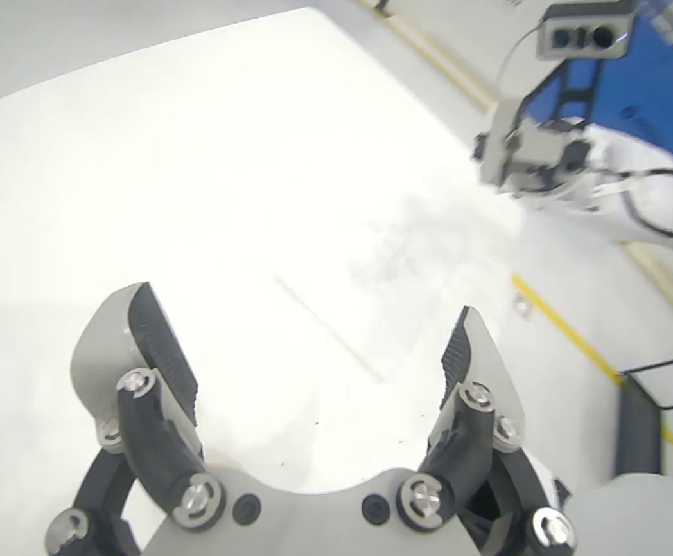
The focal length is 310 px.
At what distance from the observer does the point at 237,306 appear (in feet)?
0.907

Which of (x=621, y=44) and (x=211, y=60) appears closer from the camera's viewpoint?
(x=621, y=44)

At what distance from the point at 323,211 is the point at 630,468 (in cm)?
214.9

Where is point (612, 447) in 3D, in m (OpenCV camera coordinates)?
(1.504, 0.914, 1.580)

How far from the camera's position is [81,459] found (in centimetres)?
18.0

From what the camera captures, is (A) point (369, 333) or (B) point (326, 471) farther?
(A) point (369, 333)

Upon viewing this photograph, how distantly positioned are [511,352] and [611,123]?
81.73 inches

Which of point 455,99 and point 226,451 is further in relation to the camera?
point 455,99

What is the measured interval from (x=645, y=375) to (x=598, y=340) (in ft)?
1.635

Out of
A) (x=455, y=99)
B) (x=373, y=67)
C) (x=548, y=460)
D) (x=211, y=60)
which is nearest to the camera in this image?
(x=211, y=60)

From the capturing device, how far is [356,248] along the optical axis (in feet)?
1.227

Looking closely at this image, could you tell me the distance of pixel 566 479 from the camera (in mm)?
1324

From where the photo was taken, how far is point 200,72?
377mm

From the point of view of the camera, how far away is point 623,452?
1515 mm

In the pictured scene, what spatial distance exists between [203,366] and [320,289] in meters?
0.138

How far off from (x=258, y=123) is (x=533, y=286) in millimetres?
1887

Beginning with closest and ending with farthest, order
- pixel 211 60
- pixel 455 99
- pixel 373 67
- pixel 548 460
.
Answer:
pixel 211 60 → pixel 373 67 → pixel 548 460 → pixel 455 99

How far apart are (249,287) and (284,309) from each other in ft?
0.132

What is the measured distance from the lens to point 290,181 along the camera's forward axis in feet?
1.218

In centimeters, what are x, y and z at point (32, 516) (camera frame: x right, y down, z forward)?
(-18.9, 14.8, 15.5)

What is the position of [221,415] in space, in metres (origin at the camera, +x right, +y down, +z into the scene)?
(-0.092, 0.110, 0.233)

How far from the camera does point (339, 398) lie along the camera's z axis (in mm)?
288

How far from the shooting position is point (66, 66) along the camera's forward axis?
3.590ft
